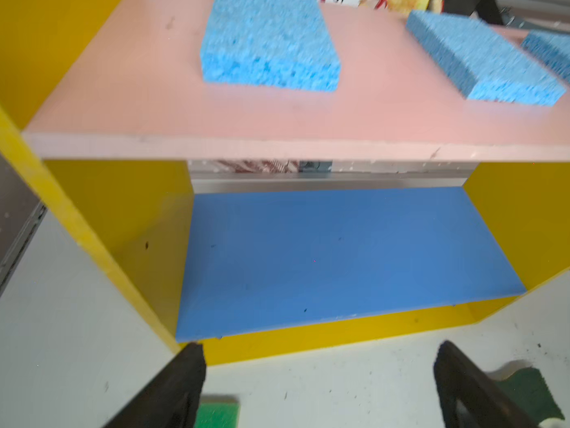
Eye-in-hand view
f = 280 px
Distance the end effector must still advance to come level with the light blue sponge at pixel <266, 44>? 11.7 cm
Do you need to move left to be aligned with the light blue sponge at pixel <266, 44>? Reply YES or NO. YES
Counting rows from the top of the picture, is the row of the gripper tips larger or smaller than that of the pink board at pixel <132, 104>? larger
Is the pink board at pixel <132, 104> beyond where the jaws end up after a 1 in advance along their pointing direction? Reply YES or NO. YES
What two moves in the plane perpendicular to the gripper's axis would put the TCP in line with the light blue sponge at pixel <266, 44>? left by 2.7 cm and up by 8.9 cm
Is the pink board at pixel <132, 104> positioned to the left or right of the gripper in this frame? left
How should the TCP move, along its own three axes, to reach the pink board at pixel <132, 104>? left by 8.5 cm, up by 6.5 cm and forward by 7.4 cm
